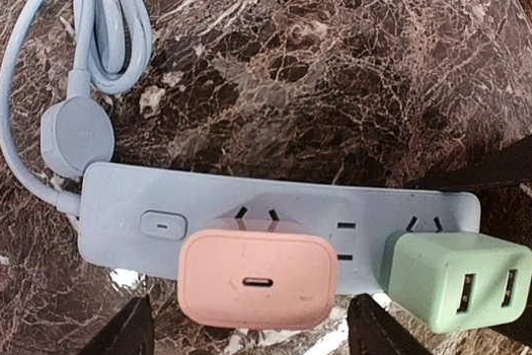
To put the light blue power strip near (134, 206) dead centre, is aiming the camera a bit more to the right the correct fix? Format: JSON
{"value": "no"}
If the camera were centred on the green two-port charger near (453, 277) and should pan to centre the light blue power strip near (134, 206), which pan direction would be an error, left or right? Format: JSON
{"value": "right"}
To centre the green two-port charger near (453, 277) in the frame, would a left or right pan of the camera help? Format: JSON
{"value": "right"}
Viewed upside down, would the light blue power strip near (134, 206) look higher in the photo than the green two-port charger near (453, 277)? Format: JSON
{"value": "no"}
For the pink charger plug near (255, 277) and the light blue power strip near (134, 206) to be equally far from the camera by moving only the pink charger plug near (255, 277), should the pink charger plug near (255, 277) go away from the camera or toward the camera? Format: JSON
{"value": "away from the camera"}
